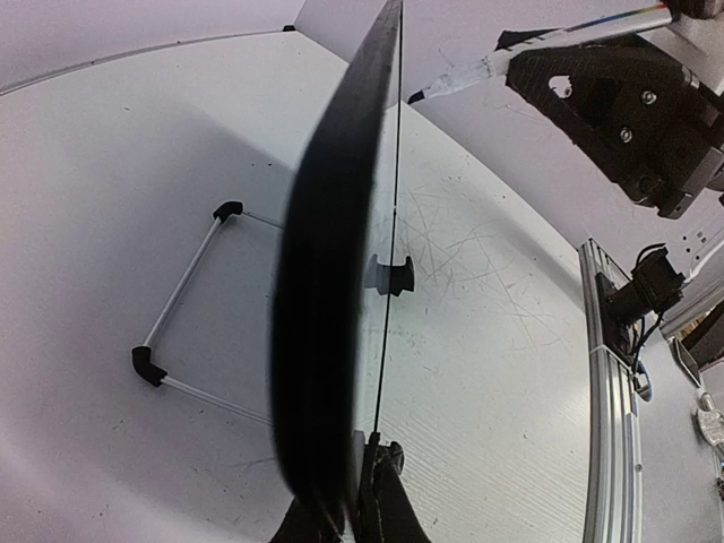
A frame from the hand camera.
The off-center distance of the marker at 498,68 from the gripper centerline is 0.06 m to the right.
Measured left/right from the fingertips, the whiteboard at 232,306 sits 0.08 m to the left.
Measured in the wrist cam image, the marker at 498,68's vertical distance from the end effector's aim line is 0.10 m up.
